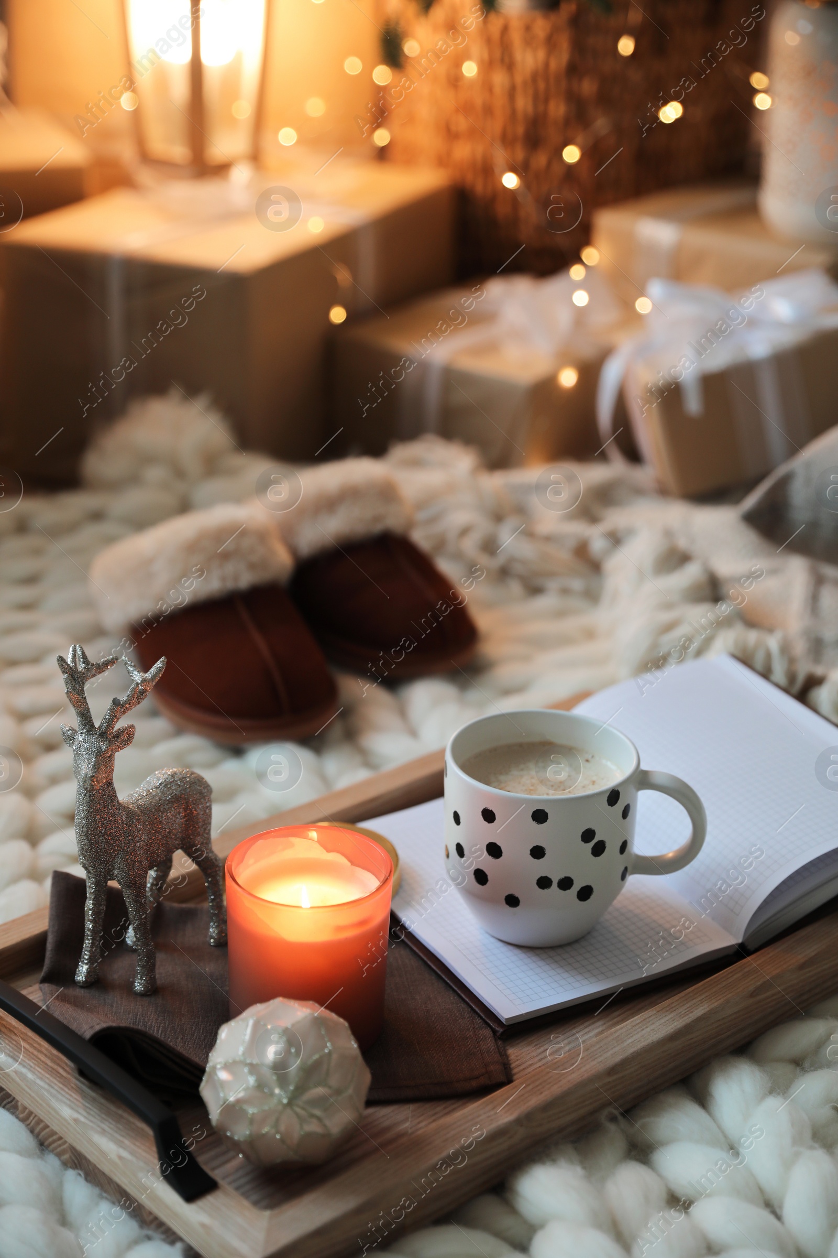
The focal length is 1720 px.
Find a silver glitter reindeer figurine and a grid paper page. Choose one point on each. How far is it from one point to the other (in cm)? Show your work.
Silver glitter reindeer figurine: pixel (131, 822), depth: about 73.9 cm
Grid paper page: pixel (538, 970), depth: about 77.3 cm
Difference in the image plane: about 19.1 cm
Depth difference = 77.3 - 73.9 = 3.4 cm
Total distance = sqrt(difference in the image plane^2 + depth difference^2) = sqrt(19.1^2 + 3.4^2) = 19.4 cm
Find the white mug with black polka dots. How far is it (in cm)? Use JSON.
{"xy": [550, 829], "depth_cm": 74.5}
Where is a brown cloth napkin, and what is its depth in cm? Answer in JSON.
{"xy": [199, 1007], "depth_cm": 75.3}
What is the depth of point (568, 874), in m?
0.754
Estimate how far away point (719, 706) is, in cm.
91.8
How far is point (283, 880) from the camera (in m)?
0.741
